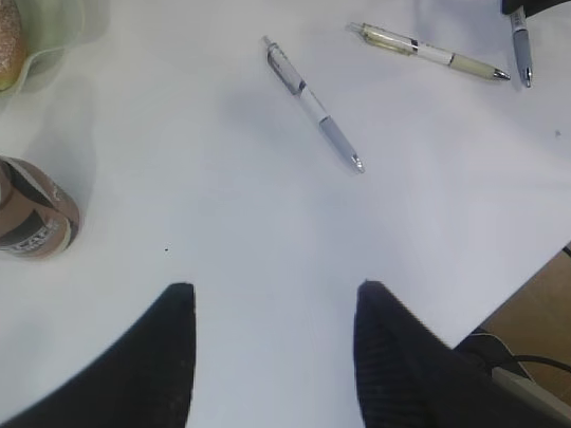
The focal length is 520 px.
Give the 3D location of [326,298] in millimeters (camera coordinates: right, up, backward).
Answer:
(31, -65, -408)

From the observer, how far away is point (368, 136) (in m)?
0.446

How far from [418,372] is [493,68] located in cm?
44.0

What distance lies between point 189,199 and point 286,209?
0.078 m

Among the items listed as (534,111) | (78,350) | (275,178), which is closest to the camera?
(78,350)

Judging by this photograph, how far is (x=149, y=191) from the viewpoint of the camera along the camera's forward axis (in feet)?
1.359

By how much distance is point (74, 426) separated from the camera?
67mm

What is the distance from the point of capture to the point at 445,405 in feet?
0.244

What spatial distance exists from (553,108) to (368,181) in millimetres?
185

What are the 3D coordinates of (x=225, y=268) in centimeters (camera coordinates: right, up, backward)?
(-4.6, -4.3, -40.6)

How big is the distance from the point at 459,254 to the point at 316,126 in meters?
0.156

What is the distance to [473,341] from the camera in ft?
3.385

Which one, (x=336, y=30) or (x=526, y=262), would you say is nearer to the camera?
(x=526, y=262)

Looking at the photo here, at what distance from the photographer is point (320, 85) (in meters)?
0.454

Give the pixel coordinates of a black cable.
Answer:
(545, 361)

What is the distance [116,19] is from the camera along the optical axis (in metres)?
0.450

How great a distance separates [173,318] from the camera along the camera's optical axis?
9.9cm

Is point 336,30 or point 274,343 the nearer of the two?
point 274,343
